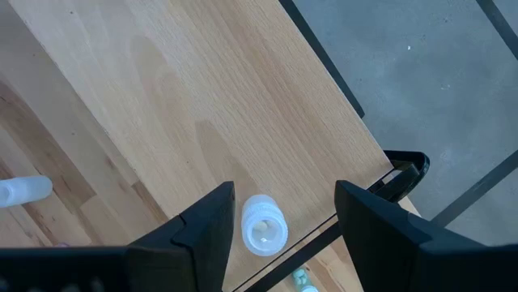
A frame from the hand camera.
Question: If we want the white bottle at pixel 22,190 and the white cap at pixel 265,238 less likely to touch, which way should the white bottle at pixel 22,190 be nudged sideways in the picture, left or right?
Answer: left

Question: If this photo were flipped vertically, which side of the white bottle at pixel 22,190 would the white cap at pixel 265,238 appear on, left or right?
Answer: right

